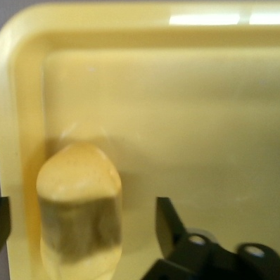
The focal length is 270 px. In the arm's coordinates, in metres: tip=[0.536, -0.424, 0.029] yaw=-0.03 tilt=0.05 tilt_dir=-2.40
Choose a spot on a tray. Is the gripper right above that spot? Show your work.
Tray: at (190, 119)
Going straight down, the gripper lands at: (83, 217)
Error right in the picture ≈ 0.072 m
Error up in the picture ≈ 0.054 m
Picture right, in the arm's axes = (cos(yaw), sin(yaw)) = (cos(-0.03), sin(-0.03)) = (1.000, -0.030)
Picture up, in the arm's axes = (-sin(yaw), cos(yaw)) = (0.030, 1.000)
Move = error right · picture right + error up · picture up = 0.072 · (1.000, -0.030) + 0.054 · (0.030, 1.000) = (0.074, 0.052) m
Goal = tip + move = (0.536, -0.424) + (0.074, 0.052) = (0.610, -0.372) m
Length of the move = √(0.074² + 0.052²) = 0.090 m
Lined up (within 0.02 m)? 0.090 ≥ 0.02, so no
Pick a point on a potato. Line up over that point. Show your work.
Potato: at (79, 203)
Going straight down, the gripper lands at: (83, 217)
Error right in the picture ≈ 0.000 m
Error up in the picture ≈ 0.013 m
Picture right, in the arm's axes = (cos(yaw), sin(yaw)) = (cos(-0.03), sin(-0.03)) = (1.000, -0.030)
Picture up, in the arm's axes = (-sin(yaw), cos(yaw)) = (0.030, 1.000)
Move = error right · picture right + error up · picture up = 0.000 · (1.000, -0.030) + 0.013 · (0.030, 1.000) = (0.000, 0.013) m
Goal = tip + move = (0.536, -0.424) + (0.000, 0.013) = (0.536, -0.411) m
Length of the move = √(0.000² + 0.013²) = 0.013 m
Lined up to begin with (within 0.02 m)? 0.013 < 0.02, so yes
